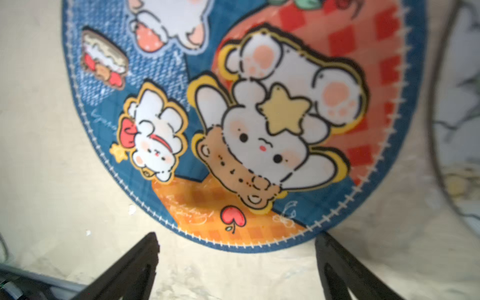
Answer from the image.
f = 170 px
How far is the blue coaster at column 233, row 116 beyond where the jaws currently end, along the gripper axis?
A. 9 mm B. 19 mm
B. 19 mm
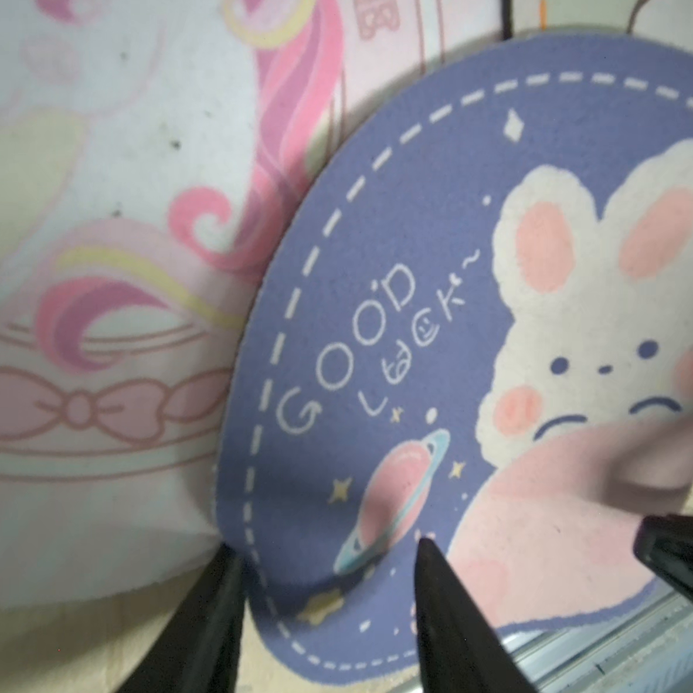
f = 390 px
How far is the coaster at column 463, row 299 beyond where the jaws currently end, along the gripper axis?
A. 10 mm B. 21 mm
B. 21 mm
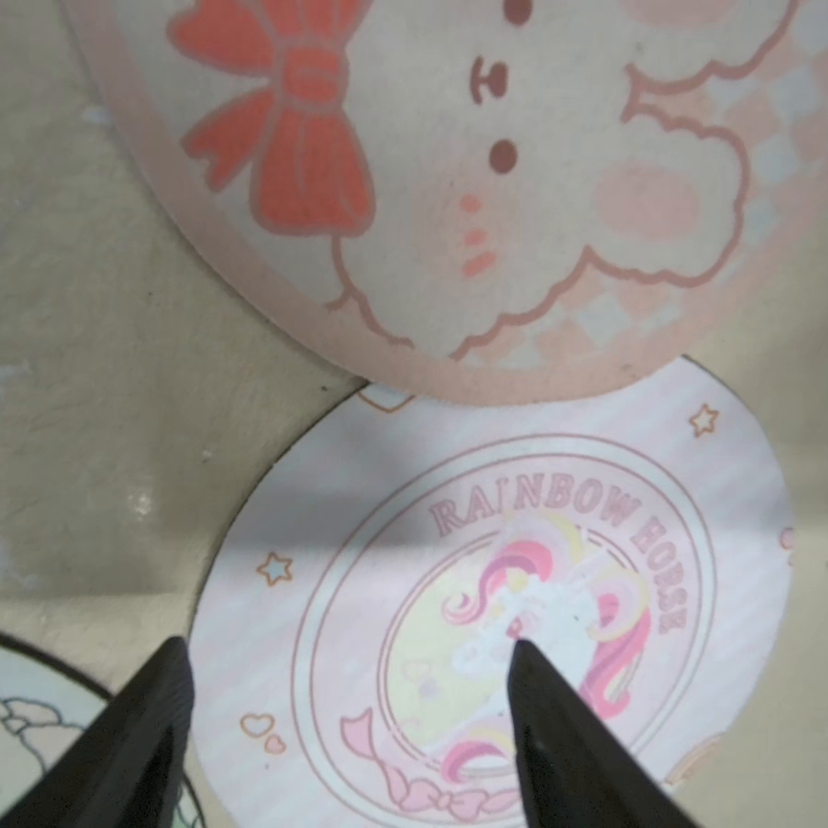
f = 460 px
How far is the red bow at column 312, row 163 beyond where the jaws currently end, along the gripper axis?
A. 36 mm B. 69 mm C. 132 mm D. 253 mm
A. 36 mm
